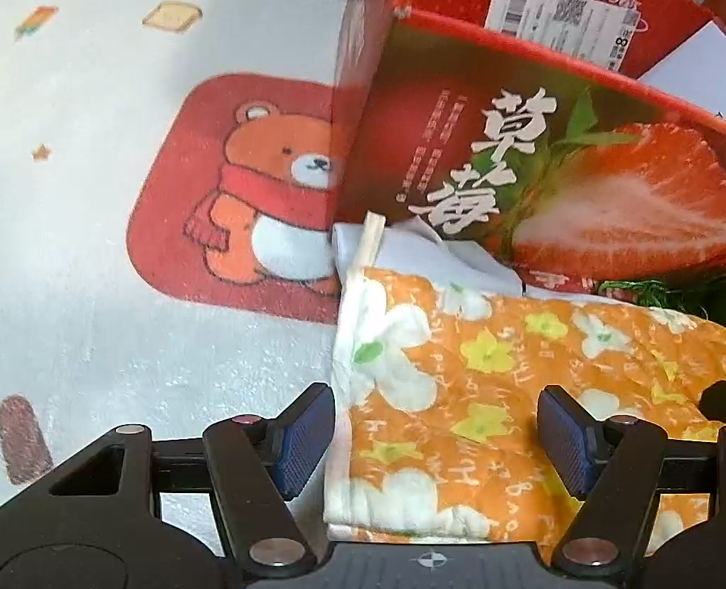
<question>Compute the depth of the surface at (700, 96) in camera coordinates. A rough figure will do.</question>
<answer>13 inches</answer>
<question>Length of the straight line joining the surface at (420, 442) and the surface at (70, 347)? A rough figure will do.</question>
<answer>6 inches</answer>
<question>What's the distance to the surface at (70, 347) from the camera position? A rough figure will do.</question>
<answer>8 inches</answer>
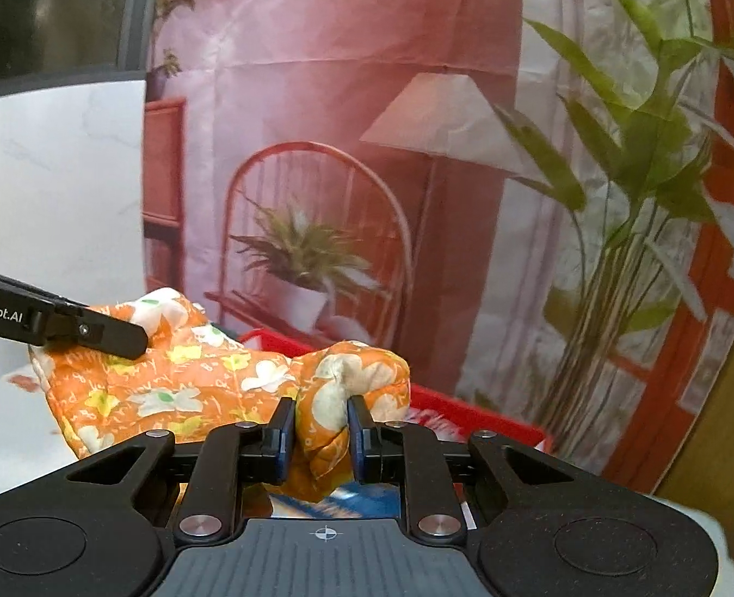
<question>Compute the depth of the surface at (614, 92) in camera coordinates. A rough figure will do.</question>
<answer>16 inches</answer>
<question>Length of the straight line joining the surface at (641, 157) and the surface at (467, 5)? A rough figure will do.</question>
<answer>12 inches</answer>
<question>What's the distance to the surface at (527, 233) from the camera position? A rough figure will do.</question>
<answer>21 inches</answer>
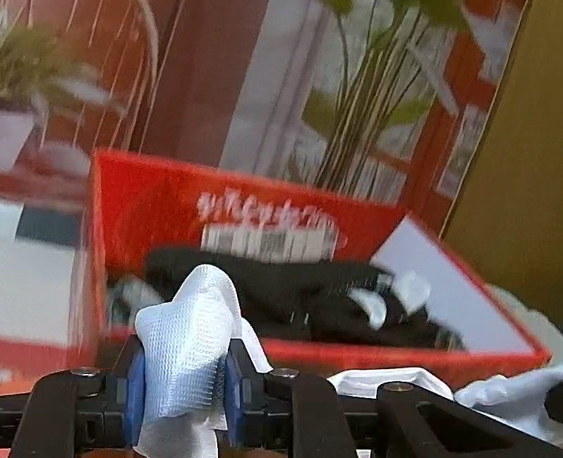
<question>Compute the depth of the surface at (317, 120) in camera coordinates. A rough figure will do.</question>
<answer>27 inches</answer>
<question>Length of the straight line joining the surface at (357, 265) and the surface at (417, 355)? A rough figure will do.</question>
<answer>6 inches</answer>
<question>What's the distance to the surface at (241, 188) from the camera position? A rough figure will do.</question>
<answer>17 inches</answer>
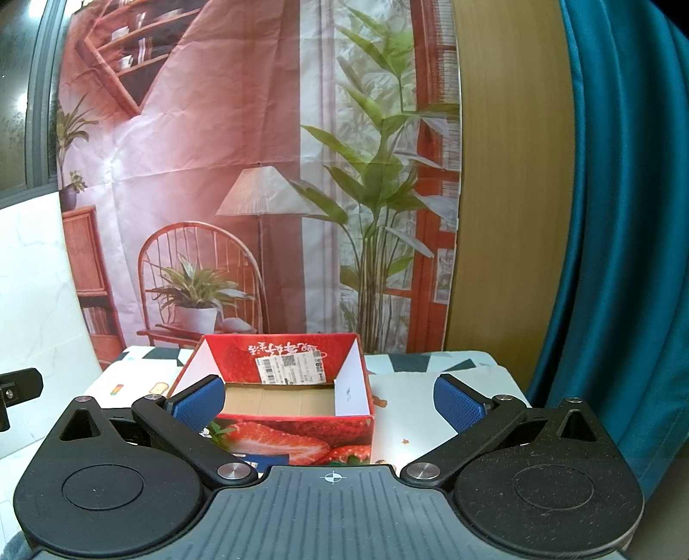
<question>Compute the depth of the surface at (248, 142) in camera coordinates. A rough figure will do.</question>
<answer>28 inches</answer>
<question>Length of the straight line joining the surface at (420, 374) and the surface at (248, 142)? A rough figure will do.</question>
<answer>27 inches</answer>
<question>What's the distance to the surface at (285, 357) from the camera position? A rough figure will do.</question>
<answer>25 inches</answer>
